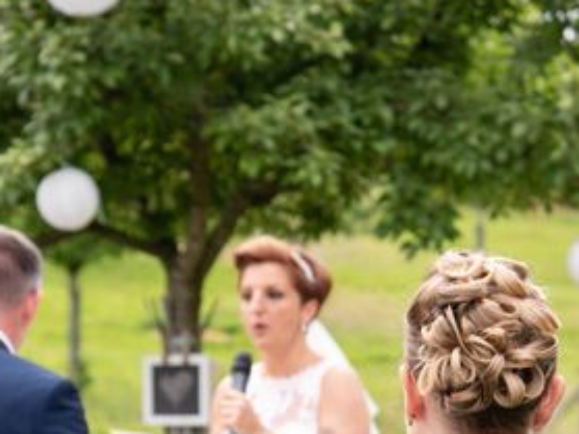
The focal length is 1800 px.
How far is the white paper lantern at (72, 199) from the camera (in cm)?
746.9
